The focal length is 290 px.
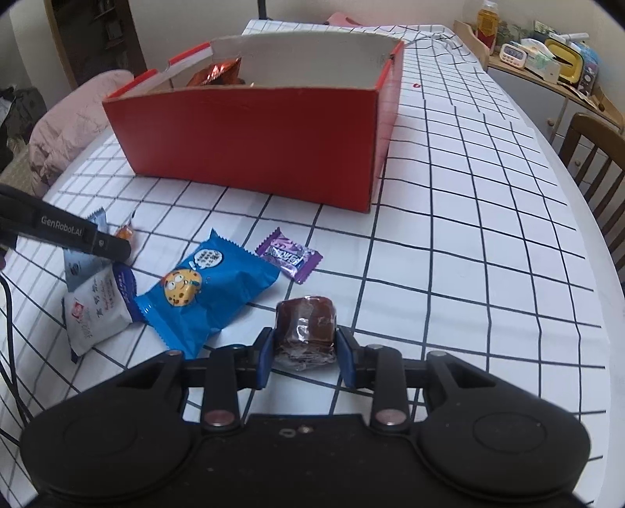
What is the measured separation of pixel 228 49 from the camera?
0.325m

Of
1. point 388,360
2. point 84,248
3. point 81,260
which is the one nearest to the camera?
point 388,360

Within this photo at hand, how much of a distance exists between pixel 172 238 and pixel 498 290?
0.267 metres

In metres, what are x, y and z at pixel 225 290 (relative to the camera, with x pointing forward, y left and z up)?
(0.170, 0.049, -0.015)

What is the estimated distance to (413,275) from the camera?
197 millimetres

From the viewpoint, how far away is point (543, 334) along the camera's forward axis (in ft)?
0.518

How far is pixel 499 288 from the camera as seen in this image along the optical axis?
0.603 ft

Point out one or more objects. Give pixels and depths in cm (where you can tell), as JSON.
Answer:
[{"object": "wooden chair", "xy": [591, 131]}, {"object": "white-and-blue packet", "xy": [98, 309], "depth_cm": 17.5}, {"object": "blue biscuit packet", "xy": [207, 293], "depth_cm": 16.4}, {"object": "small purple candy bar", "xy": [289, 256], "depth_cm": 20.3}, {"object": "cluttered shelf", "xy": [547, 59]}, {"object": "dark brown clear-wrapped sweet", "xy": [307, 324]}]

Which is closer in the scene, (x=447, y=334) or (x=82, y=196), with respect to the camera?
(x=447, y=334)

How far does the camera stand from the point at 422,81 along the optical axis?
425 mm

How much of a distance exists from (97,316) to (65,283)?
9.4 cm

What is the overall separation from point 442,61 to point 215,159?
2.094 ft

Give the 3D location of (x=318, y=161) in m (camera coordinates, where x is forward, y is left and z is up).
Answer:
(0.203, -0.008, 0.076)

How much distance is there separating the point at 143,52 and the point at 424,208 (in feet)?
4.493

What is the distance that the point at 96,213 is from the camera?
231 millimetres

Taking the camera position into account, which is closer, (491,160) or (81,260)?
(81,260)

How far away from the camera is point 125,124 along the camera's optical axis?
8.99 inches

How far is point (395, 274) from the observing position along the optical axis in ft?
0.653
